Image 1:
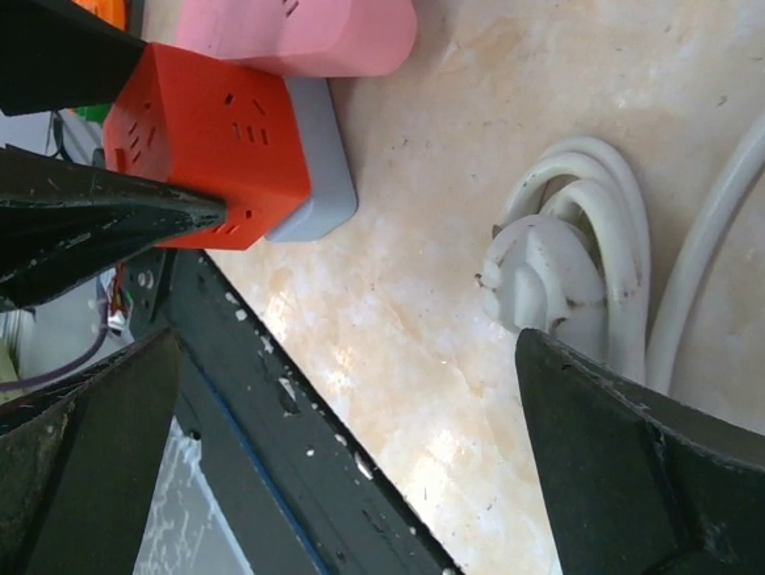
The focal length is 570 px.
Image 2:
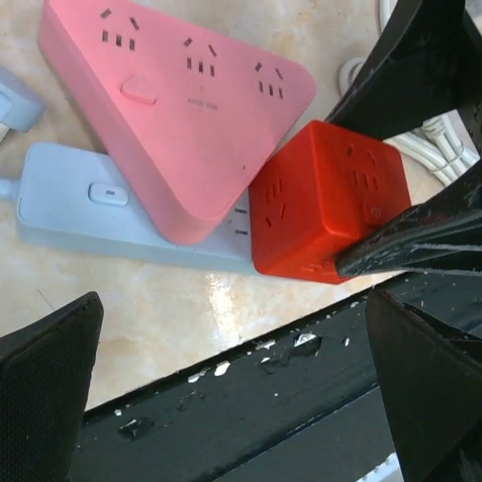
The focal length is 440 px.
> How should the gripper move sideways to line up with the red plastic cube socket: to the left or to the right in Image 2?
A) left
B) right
B
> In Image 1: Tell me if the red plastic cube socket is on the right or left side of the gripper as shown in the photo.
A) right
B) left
B
